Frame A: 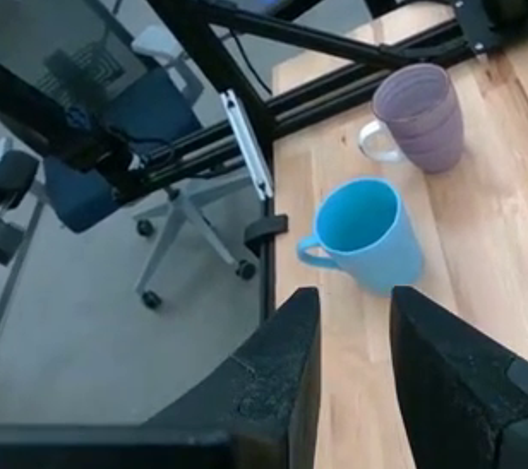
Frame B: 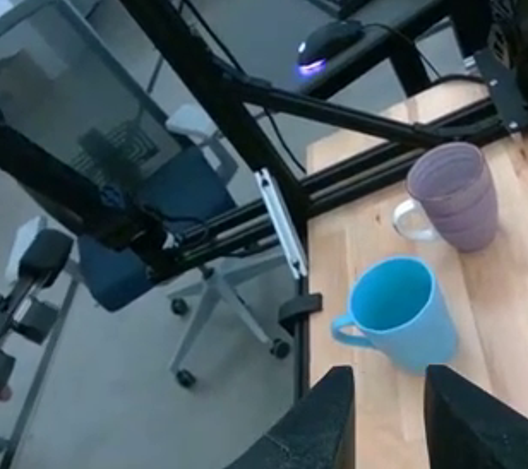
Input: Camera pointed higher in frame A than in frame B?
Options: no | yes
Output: no
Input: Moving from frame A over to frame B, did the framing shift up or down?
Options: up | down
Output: up
